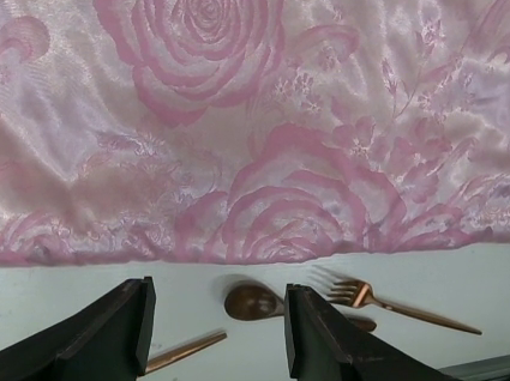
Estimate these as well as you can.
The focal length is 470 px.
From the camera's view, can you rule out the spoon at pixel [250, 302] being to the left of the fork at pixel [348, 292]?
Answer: No.
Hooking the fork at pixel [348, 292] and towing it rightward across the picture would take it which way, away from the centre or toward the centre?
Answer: Away from the centre.
